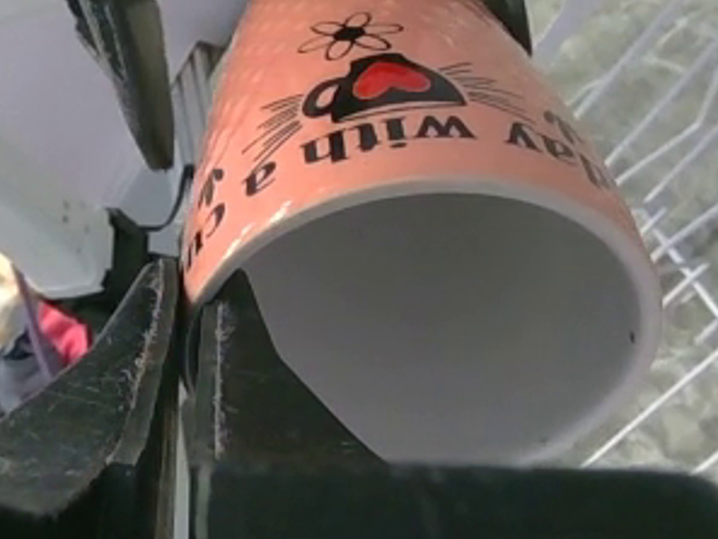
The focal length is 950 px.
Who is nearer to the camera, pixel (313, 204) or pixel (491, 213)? pixel (313, 204)
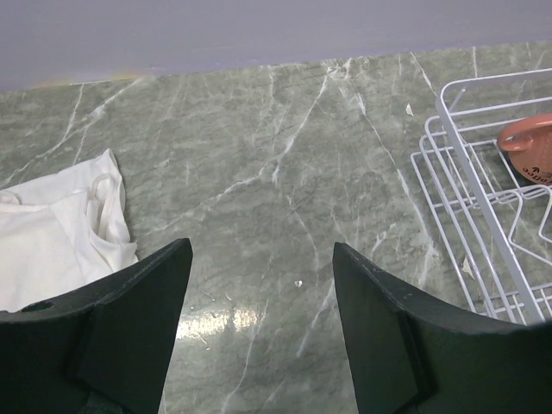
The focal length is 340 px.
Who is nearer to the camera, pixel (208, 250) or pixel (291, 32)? pixel (208, 250)
